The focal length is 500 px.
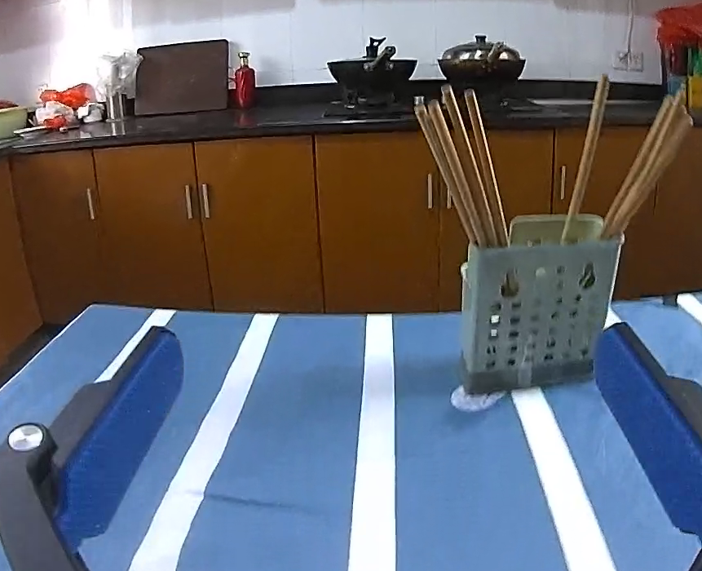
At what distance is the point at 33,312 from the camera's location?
1650 millimetres

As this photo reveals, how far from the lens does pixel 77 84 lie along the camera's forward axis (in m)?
1.861

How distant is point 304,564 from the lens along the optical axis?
270 mm

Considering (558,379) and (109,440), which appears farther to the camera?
(558,379)

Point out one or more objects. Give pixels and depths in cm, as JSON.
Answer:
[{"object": "pale green perforated utensil holder", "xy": [540, 314], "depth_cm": 39.0}, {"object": "table", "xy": [310, 476], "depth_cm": 34.3}]

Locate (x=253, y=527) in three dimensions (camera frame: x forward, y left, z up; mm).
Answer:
(298, 65, -160)

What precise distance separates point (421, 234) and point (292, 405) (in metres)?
1.166

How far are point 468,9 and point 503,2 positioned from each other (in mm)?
154

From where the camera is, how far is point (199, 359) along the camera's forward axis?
489 millimetres

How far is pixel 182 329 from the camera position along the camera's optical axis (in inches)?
21.52

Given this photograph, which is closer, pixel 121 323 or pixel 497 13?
pixel 121 323

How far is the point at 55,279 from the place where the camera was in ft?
5.345

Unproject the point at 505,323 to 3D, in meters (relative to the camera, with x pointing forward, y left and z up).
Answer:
(0.394, -0.124, -0.033)

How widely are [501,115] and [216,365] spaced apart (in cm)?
124.0

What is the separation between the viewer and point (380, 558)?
0.274 metres

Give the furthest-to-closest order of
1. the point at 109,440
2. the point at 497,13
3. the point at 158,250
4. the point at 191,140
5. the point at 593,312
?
the point at 497,13, the point at 158,250, the point at 191,140, the point at 593,312, the point at 109,440

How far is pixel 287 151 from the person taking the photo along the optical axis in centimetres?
143.0

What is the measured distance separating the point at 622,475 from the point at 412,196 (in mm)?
1245
